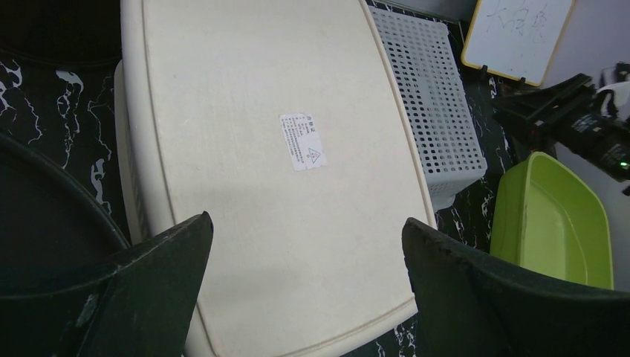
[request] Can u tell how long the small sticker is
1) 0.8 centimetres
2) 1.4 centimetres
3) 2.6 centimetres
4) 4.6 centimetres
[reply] 4
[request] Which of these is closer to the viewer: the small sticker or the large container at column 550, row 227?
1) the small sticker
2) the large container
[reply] 1
